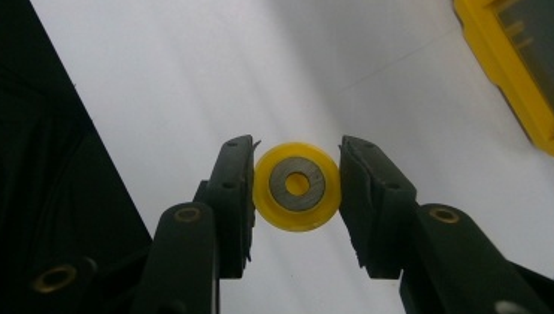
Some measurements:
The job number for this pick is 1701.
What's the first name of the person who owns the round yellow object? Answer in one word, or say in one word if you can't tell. Unknown
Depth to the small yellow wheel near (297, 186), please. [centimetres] 8.8 cm
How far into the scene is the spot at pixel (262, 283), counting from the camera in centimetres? 29.3 cm
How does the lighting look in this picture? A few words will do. Rather dim, with soft shadows.
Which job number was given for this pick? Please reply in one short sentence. The job number is 1701.
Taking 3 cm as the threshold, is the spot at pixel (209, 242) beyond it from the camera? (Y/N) Y
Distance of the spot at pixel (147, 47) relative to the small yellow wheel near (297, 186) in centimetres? 26.6 cm
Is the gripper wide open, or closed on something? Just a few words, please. Closed on a round object.
